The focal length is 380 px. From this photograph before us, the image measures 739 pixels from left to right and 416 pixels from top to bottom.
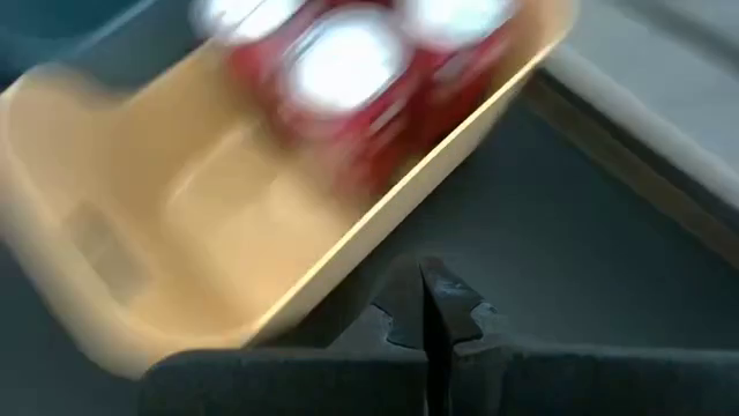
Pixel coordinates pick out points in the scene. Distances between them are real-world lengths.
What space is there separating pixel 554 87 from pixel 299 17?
0.219m

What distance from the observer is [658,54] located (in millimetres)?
315

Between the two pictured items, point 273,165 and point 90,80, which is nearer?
point 90,80

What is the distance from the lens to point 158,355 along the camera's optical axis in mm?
152

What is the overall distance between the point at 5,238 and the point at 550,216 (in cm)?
41.9

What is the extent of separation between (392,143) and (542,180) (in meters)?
0.146

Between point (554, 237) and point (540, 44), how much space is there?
0.449 feet

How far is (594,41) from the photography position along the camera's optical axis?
32.3 centimetres

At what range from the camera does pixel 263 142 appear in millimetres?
292

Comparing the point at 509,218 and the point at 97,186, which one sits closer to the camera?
the point at 97,186

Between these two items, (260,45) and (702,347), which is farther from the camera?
(702,347)

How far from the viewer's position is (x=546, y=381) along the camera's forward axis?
0.037 m

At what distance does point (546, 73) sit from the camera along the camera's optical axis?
307mm

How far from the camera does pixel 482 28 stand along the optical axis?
182 mm

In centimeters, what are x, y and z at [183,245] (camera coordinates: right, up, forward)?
(-13.5, -2.5, 26.4)

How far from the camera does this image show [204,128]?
27.3 cm

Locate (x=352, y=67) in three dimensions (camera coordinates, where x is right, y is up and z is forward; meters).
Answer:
(-0.011, 0.068, 0.178)

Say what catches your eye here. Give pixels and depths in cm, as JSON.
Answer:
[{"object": "yellow bin", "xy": [256, 214], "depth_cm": 27.7}]
